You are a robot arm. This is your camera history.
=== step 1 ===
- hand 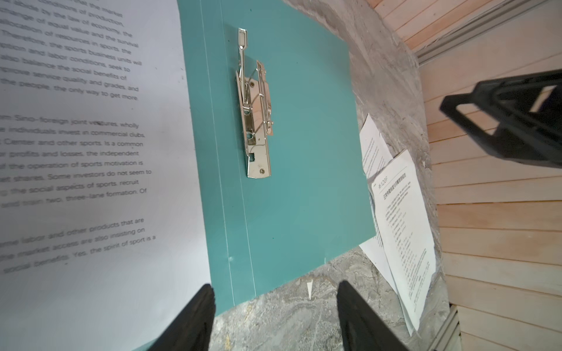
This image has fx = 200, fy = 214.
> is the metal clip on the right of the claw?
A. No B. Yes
A
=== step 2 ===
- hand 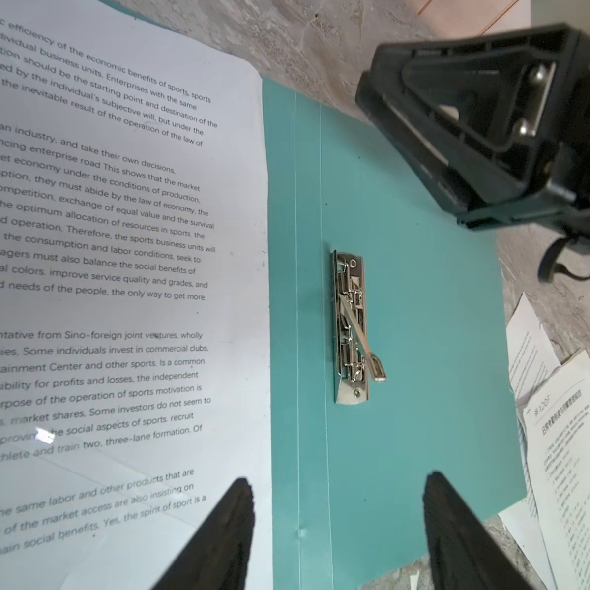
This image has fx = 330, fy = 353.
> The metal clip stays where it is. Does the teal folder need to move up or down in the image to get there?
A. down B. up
B
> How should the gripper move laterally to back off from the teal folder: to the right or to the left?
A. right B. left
B
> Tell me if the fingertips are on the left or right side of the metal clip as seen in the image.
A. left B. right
A
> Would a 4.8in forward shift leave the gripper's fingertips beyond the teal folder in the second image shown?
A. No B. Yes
B
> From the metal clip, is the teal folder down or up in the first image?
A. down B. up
A
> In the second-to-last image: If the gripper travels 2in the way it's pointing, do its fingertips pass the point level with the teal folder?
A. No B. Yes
A
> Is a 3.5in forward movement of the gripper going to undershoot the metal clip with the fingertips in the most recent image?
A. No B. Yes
B
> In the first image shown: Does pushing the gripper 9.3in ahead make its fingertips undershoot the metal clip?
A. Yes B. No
B
